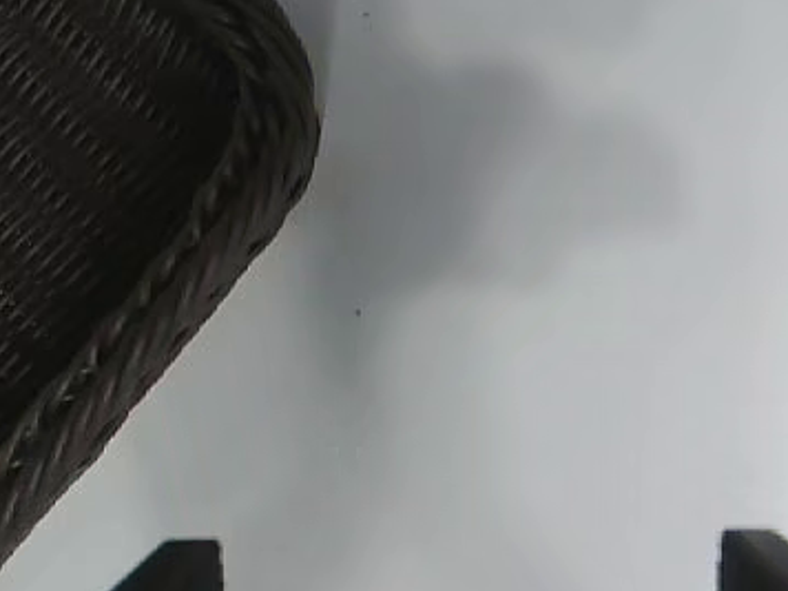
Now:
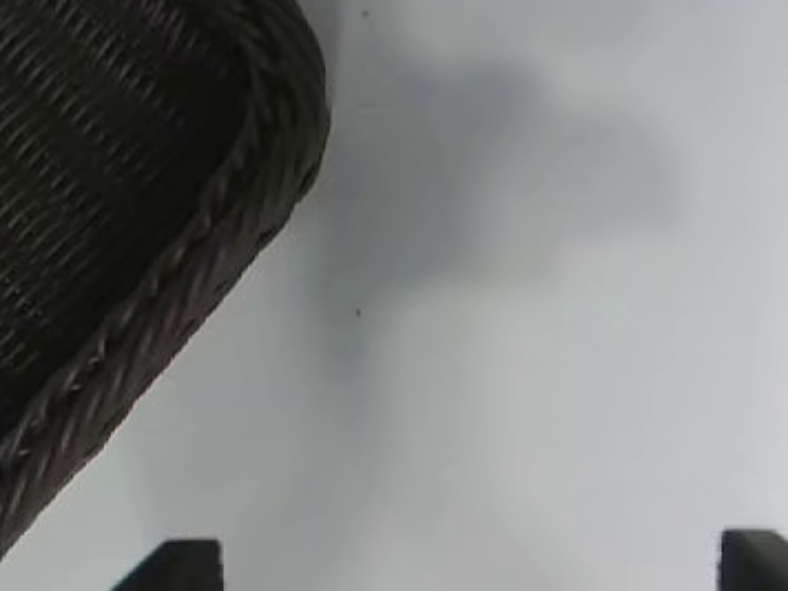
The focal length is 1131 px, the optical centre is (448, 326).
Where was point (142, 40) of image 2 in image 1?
[134, 49]
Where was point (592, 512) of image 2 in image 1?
[590, 516]
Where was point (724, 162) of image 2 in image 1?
[718, 163]
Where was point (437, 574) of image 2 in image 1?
[436, 580]
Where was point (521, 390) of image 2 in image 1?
[518, 395]
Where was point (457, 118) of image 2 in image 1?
[450, 123]
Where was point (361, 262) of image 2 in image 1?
[356, 268]
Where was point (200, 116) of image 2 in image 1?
[192, 124]
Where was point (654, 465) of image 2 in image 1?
[652, 469]
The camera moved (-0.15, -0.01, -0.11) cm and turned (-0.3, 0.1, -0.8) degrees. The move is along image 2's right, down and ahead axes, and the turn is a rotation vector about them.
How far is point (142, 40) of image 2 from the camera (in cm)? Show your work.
Same point in image 1: (134, 49)
Lens distortion: small
Corrected for the turn = (134, 49) rotated by (0.3, -0.1, 0.8) degrees = (135, 38)
Parallax in x = 135 - 142 = -7 px, too small to triangulate
Estimated depth ≈ 32.3 cm
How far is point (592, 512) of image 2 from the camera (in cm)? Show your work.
Same point in image 1: (590, 516)
Lens distortion: small
Corrected for the turn = (590, 516) rotated by (0.3, -0.1, 0.8) degrees = (585, 512)
Parallax in x = 585 - 592 = -7 px, too small to triangulate
Estimated depth ≈ 30.4 cm
